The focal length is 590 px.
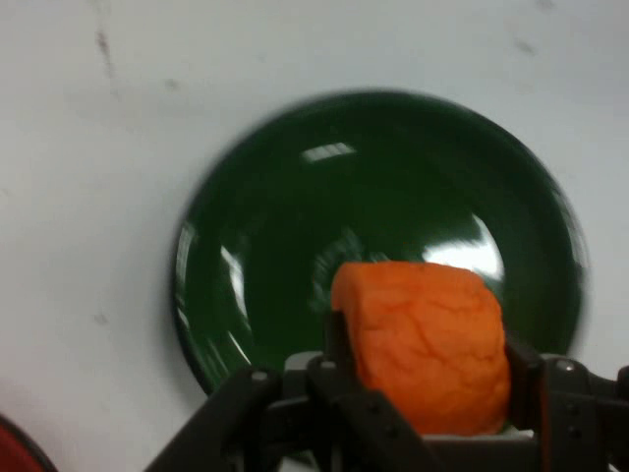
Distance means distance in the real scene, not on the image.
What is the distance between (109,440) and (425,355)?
24.3cm

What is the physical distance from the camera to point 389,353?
14.2 centimetres

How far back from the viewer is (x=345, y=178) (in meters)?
0.366

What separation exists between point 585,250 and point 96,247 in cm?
29.2

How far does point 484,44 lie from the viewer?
0.405 meters

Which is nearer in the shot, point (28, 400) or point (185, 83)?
point (28, 400)

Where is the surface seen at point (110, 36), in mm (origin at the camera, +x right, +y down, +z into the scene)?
(-139, -135, 407)

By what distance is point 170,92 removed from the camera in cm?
39.3

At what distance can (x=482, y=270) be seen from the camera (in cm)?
34.9

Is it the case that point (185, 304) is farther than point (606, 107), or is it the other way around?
point (606, 107)

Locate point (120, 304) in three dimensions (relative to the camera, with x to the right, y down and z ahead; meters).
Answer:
(-0.113, 0.040, 0.348)

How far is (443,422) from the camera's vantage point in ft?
0.453

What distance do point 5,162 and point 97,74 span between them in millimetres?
82

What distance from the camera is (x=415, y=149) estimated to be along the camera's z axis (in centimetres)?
37.2

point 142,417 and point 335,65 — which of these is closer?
point 142,417

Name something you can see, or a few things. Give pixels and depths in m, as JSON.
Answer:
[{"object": "white table", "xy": [88, 197], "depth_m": 0.369}, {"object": "green plate", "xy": [295, 227], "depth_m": 0.357}]

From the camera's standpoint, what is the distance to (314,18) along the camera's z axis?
16.23 inches

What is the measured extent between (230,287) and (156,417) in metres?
0.081
